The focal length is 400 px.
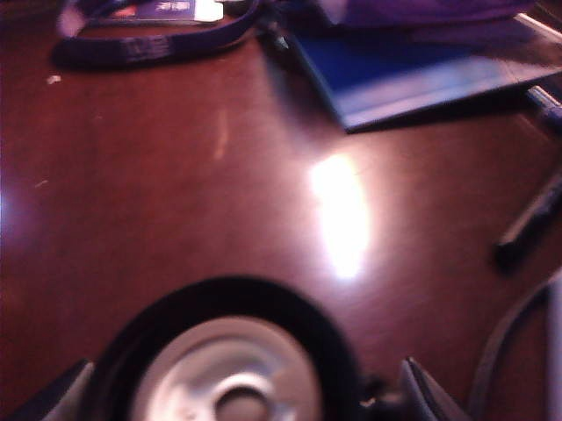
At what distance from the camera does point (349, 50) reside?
0.792 ft

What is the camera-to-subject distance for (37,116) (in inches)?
8.05

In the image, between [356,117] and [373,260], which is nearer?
[373,260]

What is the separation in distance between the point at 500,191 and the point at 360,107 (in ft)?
0.26

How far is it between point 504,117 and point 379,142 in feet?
0.25

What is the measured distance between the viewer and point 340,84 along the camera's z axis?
0.22 meters

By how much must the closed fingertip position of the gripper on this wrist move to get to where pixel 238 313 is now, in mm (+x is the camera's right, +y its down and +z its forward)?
(-3, -11, 4)

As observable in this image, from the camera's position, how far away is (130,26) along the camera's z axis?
26.6cm

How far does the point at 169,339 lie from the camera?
9.5cm

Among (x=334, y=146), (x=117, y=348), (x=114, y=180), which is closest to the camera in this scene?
(x=117, y=348)

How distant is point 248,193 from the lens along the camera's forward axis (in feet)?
0.58

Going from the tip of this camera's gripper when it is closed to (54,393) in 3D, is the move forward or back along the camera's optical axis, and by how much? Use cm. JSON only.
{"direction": "back", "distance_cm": 1.7}

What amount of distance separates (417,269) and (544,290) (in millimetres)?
47

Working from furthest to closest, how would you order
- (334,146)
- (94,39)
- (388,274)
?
1. (94,39)
2. (334,146)
3. (388,274)

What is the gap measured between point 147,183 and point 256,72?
0.337 feet

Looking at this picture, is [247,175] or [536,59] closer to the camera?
[247,175]

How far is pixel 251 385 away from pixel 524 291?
4.60 inches

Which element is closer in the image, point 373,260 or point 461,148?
point 373,260

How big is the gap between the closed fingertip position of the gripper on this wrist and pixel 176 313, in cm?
2.1

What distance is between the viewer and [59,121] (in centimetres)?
20.2

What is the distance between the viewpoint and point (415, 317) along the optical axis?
0.472ft

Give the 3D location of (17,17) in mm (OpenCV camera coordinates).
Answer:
(-182, -130, 269)

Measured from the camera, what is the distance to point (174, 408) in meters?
0.09

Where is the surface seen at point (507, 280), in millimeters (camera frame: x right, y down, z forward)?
(86, 28, 156)

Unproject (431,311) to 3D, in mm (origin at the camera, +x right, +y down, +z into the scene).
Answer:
(53, 37, 146)

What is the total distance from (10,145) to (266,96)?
12.9 centimetres

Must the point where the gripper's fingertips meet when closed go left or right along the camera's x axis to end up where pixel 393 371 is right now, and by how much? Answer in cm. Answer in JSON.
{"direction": "right", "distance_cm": 4.4}
